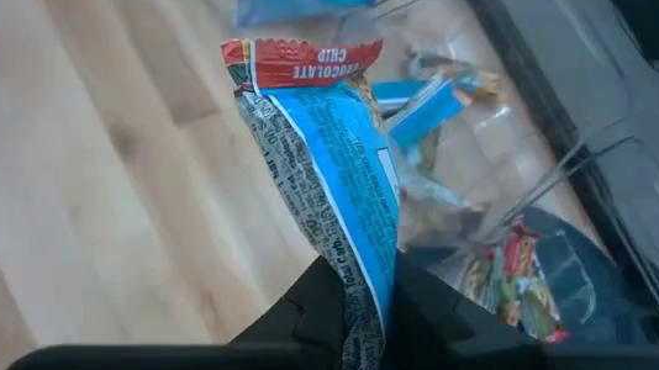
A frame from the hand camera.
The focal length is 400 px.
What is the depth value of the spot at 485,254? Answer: ~35.5 cm
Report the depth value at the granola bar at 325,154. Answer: ~8.5 cm
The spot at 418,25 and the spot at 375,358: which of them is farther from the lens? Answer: The spot at 418,25
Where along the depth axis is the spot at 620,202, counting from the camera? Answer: ~44.7 cm
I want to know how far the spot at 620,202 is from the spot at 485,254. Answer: ~21.0 cm
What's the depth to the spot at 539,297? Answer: ~36.2 cm
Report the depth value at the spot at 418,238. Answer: ~35.0 cm
